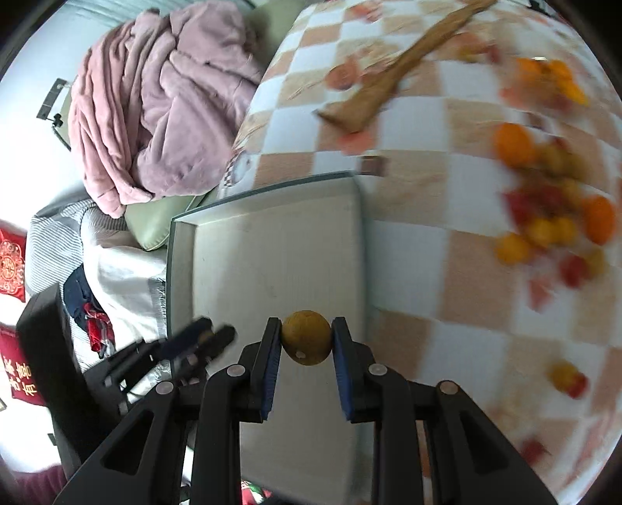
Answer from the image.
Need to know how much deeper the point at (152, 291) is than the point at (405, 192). 49.4 centimetres.
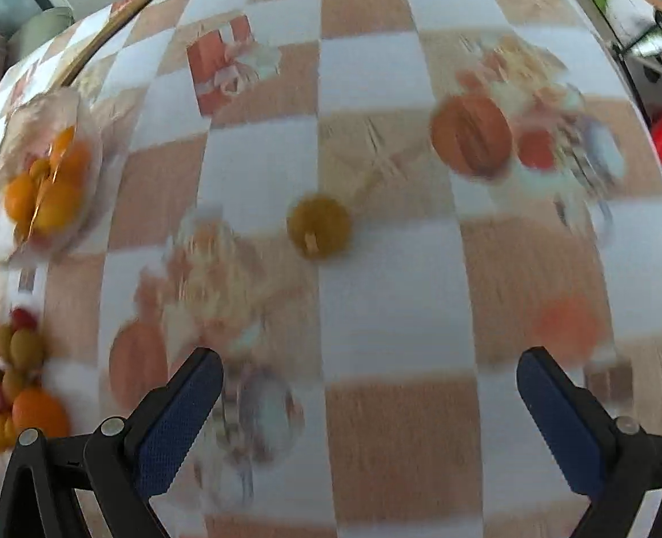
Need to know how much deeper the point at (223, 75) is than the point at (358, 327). 5.2 centimetres.
